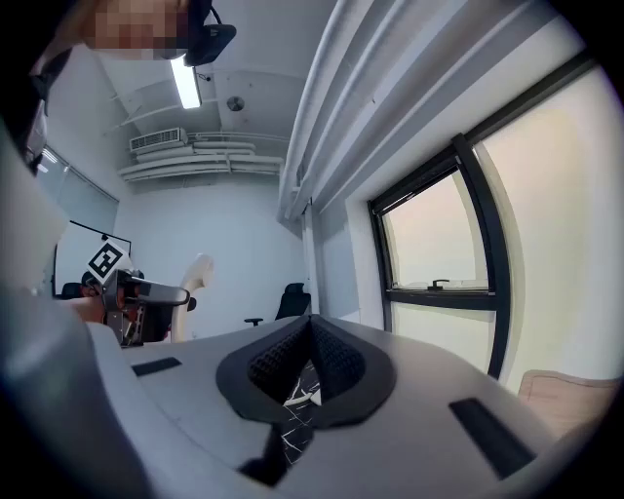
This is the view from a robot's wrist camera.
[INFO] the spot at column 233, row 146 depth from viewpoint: 178.3 cm
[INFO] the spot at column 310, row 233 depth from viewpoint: 184.5 cm
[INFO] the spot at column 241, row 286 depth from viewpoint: 191.3 cm
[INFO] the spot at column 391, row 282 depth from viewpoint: 120.3 cm
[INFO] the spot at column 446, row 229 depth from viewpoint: 76.7 cm
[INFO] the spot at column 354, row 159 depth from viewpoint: 109.7 cm
